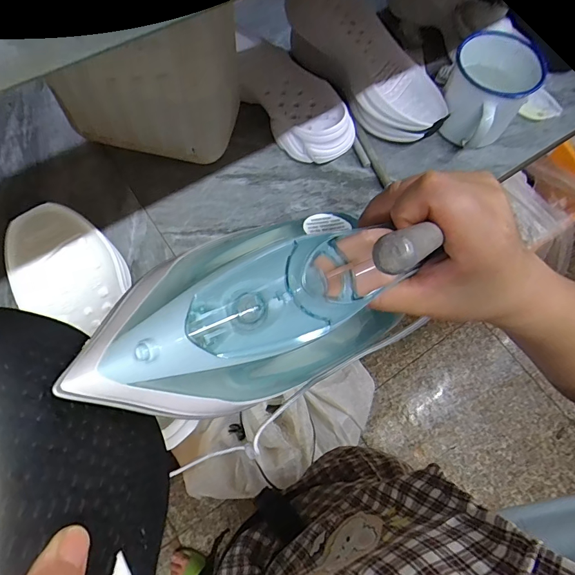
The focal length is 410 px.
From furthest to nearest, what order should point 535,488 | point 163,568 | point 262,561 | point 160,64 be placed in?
1. point 535,488
2. point 163,568
3. point 262,561
4. point 160,64

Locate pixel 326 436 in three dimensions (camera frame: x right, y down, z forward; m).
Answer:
(0.099, 0.376, 1.026)

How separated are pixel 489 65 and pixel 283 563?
59.5 cm

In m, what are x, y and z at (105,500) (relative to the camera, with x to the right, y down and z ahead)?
(-0.083, 0.097, 0.185)

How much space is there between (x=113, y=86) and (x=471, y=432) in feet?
4.50

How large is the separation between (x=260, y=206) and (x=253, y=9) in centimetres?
35.7

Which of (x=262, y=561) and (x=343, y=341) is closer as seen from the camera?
(x=343, y=341)

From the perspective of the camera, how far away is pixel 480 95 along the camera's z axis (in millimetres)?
475

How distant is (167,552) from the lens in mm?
1134

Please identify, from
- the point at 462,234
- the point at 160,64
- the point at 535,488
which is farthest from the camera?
the point at 535,488

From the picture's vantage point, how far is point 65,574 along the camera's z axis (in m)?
0.14

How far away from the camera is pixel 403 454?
4.217ft

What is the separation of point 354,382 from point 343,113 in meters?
0.81

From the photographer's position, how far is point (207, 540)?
1.17 m

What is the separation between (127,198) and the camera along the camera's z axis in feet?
1.65

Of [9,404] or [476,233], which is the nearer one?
[9,404]

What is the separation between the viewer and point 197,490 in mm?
995

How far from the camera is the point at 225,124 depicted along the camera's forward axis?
487 millimetres

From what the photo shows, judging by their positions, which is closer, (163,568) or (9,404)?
(9,404)

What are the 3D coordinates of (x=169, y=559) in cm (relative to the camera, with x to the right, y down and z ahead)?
(-32.8, 75.4, 112.4)

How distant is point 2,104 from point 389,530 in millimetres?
669

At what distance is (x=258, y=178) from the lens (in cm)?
52.2

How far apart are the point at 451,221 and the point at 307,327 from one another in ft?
0.26
